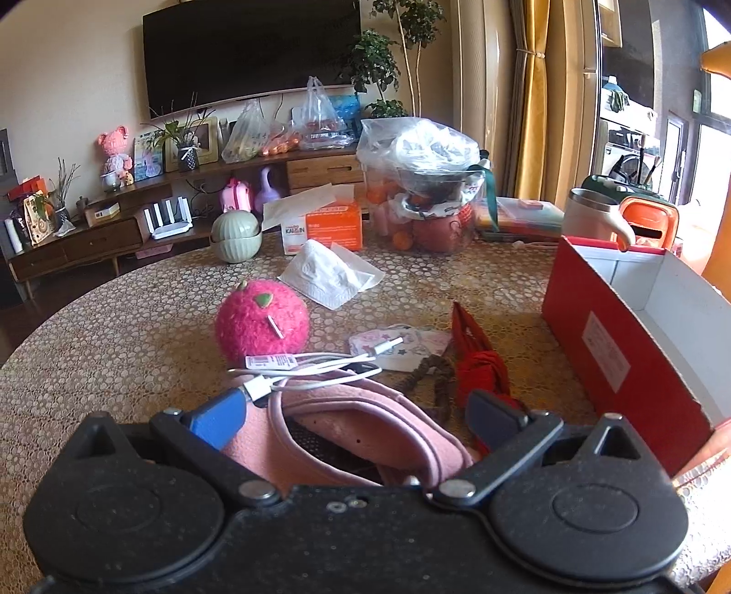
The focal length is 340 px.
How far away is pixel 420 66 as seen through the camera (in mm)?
1428

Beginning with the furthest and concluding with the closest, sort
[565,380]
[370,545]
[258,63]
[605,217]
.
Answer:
1. [258,63]
2. [605,217]
3. [565,380]
4. [370,545]

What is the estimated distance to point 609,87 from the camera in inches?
44.33

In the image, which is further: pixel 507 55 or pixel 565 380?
pixel 507 55

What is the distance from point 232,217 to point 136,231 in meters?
1.401

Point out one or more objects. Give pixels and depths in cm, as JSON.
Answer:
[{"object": "pink pouch", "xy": [366, 425], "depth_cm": 20.3}, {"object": "red box", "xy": [625, 347], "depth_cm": 21.6}]

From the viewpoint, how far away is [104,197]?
1431mm

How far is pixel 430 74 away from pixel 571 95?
745 mm

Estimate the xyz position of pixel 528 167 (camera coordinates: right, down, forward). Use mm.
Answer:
(839, -716, 1428)

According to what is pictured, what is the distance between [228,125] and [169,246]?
0.747 meters

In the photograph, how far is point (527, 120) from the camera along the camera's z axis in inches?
51.20

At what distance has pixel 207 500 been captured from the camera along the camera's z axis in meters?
0.053

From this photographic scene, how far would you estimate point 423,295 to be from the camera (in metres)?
0.443

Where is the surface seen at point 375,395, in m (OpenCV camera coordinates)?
(0.011, 0.053, 0.212)

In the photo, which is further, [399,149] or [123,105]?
[123,105]

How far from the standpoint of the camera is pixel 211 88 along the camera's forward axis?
4.557 ft

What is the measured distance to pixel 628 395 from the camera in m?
0.207

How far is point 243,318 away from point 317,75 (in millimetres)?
1679
